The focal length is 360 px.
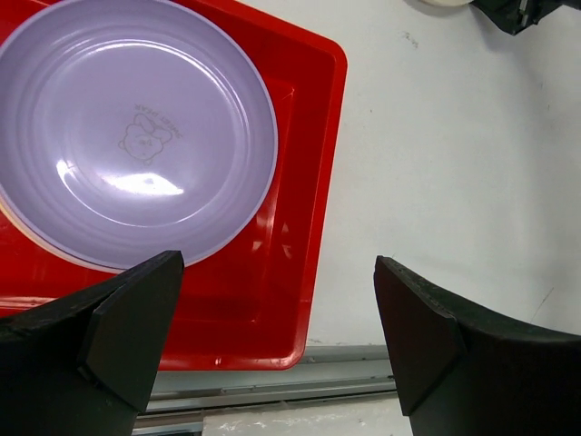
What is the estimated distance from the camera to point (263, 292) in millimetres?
365

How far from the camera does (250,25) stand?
0.29 meters

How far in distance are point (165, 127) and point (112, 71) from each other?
54 millimetres

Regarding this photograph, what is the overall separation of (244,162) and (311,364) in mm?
247

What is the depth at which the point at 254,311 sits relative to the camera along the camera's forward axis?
364mm

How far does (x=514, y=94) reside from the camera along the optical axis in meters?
0.53

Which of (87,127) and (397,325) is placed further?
(87,127)

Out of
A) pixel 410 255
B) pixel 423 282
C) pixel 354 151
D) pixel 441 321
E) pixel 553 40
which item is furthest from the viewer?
pixel 553 40

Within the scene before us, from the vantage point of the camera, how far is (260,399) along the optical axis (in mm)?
386

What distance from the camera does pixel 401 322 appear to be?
111mm

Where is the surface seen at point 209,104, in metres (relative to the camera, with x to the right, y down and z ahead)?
(-0.066, -0.095, 0.289)

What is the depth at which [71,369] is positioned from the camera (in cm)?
7.7

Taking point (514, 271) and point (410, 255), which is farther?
point (514, 271)

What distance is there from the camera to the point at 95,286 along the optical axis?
0.338 feet

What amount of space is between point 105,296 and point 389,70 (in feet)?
1.42

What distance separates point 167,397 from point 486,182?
487mm

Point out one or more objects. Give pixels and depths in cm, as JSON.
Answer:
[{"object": "red plastic bin", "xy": [304, 173], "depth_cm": 33.4}, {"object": "purple plate", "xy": [137, 136], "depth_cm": 27.4}]

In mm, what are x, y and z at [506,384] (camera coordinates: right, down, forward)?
(36, 27, 59)
